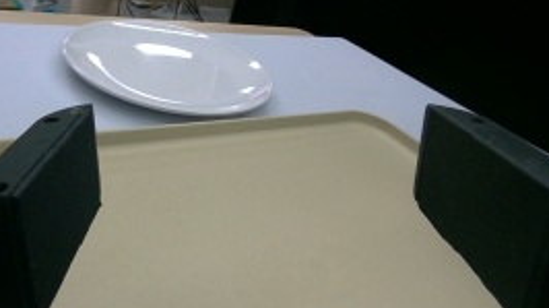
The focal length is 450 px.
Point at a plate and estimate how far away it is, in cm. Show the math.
Position in the image: (168, 66)
Endpoints: (69, 37), (266, 99)
Span in the image = √((266 − 69)² + (99 − 37)²) = 207 px
Real span ≈ 20.4 cm
Depth = focal length × real span / span in the image = 450 × 20.4 / 207 = 44.3 cm
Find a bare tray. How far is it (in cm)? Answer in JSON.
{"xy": [250, 224], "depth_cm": 27.8}
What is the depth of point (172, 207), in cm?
27.2
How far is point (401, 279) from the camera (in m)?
0.270
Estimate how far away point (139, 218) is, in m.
0.257
